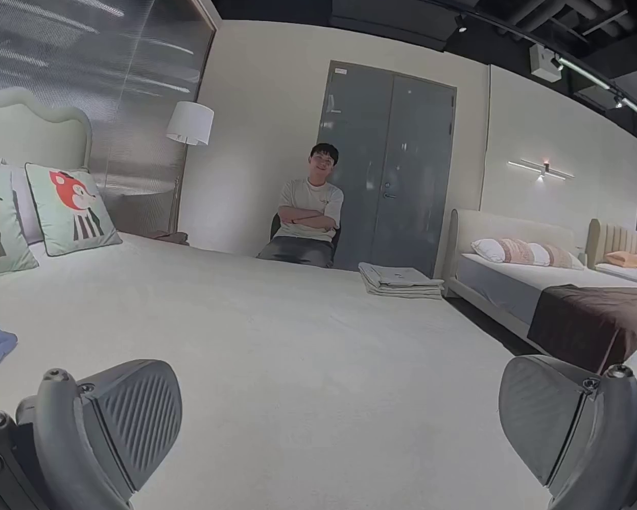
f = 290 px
Which object lies further away from the lens, pixel (484,356) or pixel (393,42)?
Pixel (393,42)

Given 7.3 metres, is pixel (378,235) nearer the camera than that? Reply YES or NO.
YES

Pixel (378,235) from pixel (393,42), distance?
Approximately 2.16 metres

Estimate depth: pixel (502,232).
Approximately 2.66 metres

Distance of pixel (464,227) from the lens?
Approximately 2.69 metres

